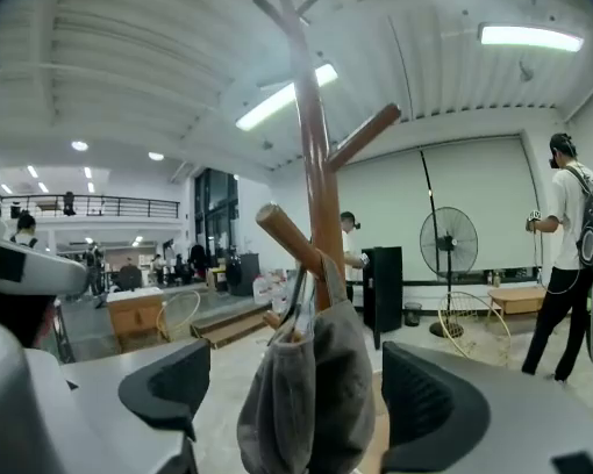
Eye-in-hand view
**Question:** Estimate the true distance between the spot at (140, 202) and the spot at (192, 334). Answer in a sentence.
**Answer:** I'd say 4.3 m.

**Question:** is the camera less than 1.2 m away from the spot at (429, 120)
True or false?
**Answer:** False.

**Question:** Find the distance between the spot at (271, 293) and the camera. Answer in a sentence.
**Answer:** The depth is 3.8 m.

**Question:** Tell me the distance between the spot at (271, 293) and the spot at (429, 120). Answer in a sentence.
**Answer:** It comes to 5.0 m.

